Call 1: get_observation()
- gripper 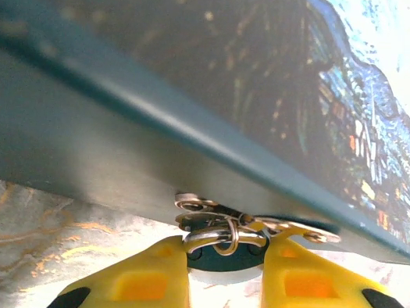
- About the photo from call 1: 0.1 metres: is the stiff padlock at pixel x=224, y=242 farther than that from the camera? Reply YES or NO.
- NO
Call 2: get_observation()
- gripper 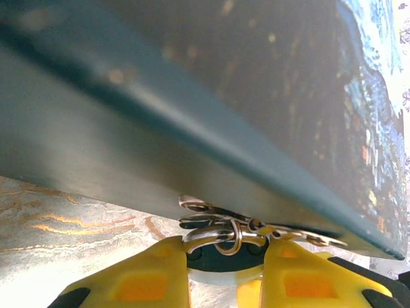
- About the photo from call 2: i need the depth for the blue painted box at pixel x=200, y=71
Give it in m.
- 0.037 metres
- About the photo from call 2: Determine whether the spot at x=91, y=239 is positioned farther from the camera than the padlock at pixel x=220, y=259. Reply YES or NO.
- YES
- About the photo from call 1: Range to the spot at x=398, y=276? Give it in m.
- 0.415 metres
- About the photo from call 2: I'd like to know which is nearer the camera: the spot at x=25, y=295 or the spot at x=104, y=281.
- the spot at x=104, y=281
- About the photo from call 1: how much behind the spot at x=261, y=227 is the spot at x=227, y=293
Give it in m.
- 0.083 metres
